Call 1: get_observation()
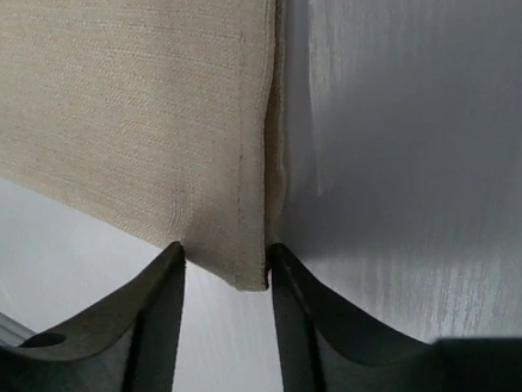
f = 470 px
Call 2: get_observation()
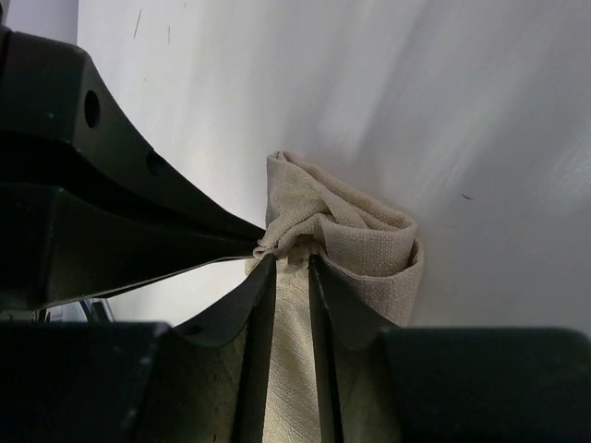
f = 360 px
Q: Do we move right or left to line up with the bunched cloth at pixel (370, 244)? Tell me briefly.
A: My answer: right.
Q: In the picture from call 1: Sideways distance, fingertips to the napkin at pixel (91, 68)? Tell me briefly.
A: Estimate: 1.7 in left.
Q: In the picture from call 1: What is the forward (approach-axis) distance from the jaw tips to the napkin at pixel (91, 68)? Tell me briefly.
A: Estimated 1.7 in.
